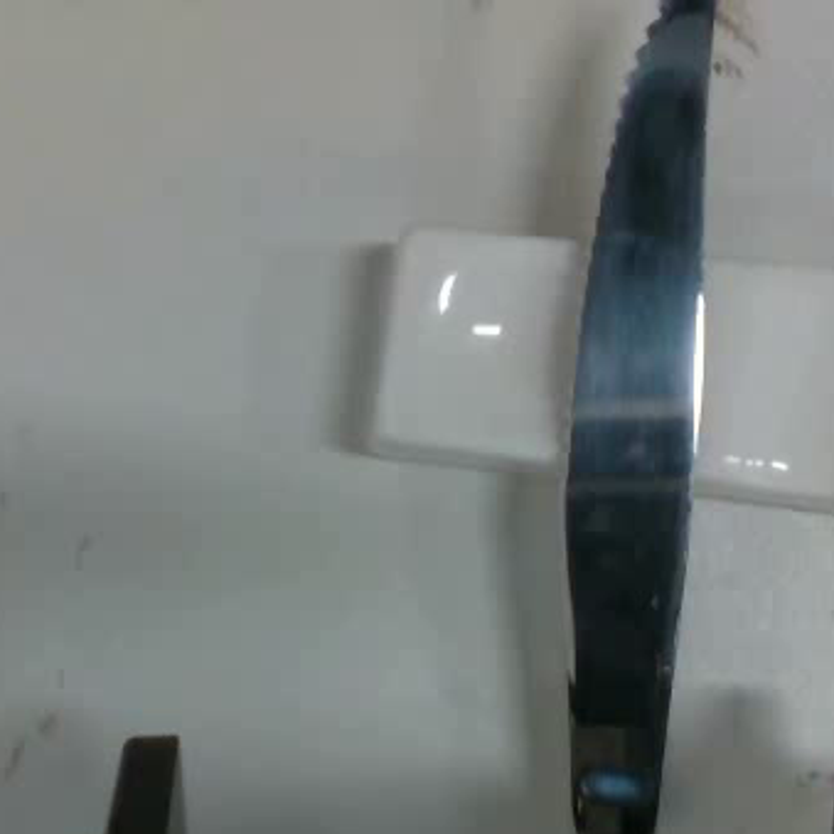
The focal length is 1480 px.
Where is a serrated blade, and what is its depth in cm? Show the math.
Position in the image: (640, 333)
Edges: (566, 489), (689, 501)
Size in pixels = √((689 - 566)² + (501 - 489)²) = 124 px
Actual size ≈ 1.6 cm
Depth = focal length × actual size / size in pixels = 1480 × 1.6 / 124 = 19.1 cm
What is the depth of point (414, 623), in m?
0.227
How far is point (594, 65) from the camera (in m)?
0.225
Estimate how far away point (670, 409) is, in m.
0.192
